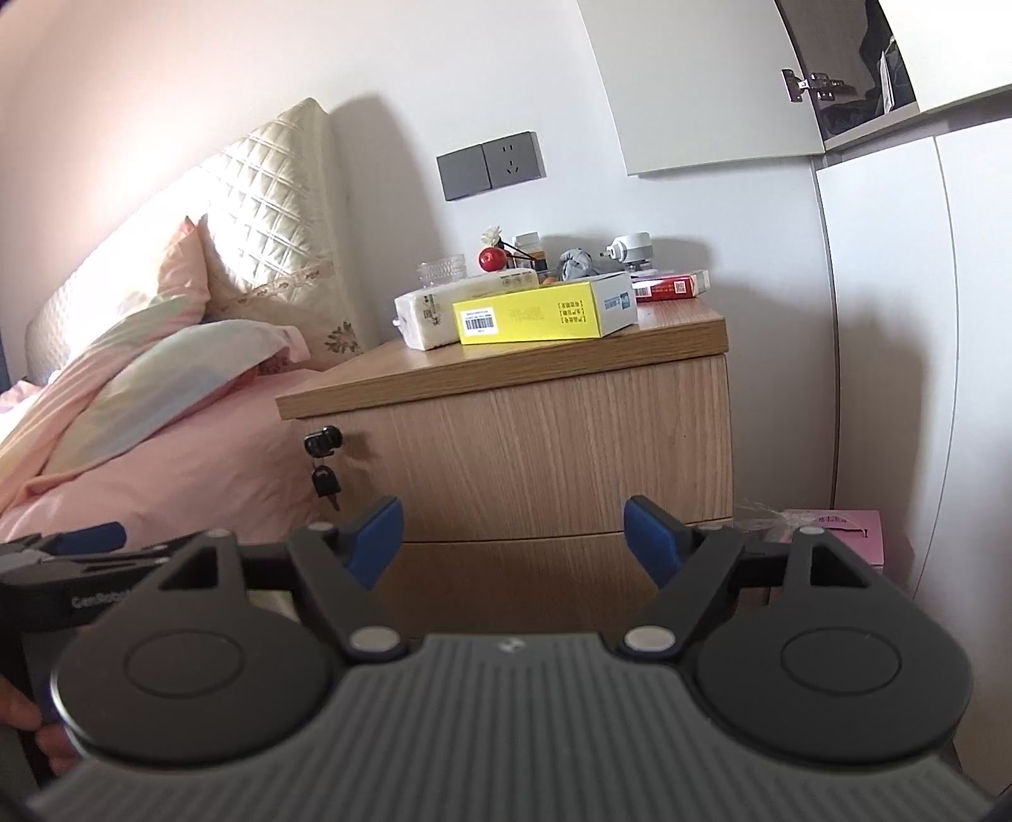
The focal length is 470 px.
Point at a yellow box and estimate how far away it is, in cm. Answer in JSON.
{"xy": [592, 306], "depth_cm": 31.9}
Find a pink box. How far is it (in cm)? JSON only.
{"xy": [859, 529], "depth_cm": 49.7}
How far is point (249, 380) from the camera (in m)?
0.623
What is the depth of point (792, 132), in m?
0.580
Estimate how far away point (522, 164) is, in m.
0.734
